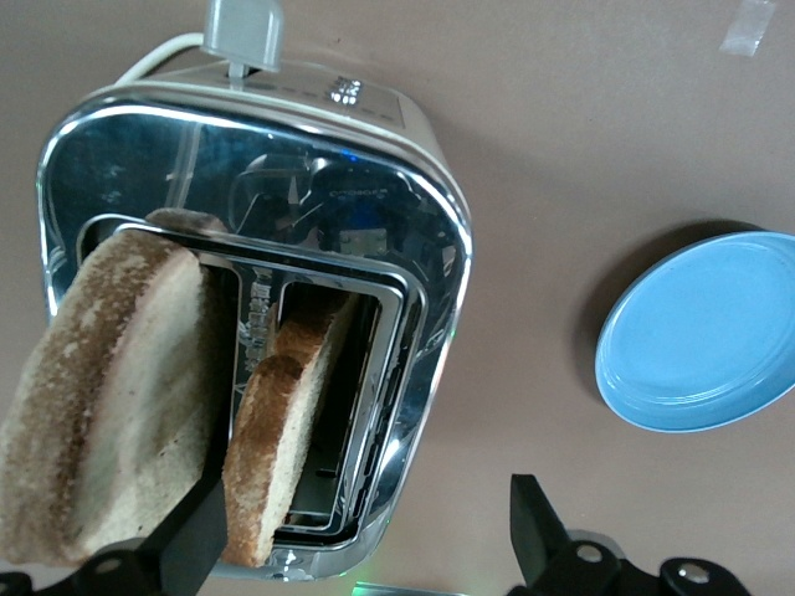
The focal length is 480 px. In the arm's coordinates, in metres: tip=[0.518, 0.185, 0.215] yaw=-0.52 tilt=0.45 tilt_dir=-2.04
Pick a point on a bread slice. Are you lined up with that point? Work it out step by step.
Bread slice: pixel (106, 397)
Going straight down, the gripper lands at: (373, 399)
Gap right in the image ≈ -0.063 m
Gap up in the image ≈ 0.056 m
Image right, in the arm's axes = (cos(yaw), sin(yaw)) = (cos(-0.52), sin(-0.52)) = (0.868, -0.497)
Image up, in the arm's axes = (-sin(yaw), cos(yaw)) = (0.497, 0.868)
Move = gap right × image right + gap up × image up = -0.063 × (0.868, -0.497) + 0.056 × (0.497, 0.868) = (-0.027, 0.080) m
Goal = tip + move = (0.518, 0.185) + (-0.027, 0.080) = (0.491, 0.265) m
Length of the move = √((-0.027)² + 0.080²) = 0.084 m
Lined up (within 0.02 m)? 0.084 ≥ 0.02, so no
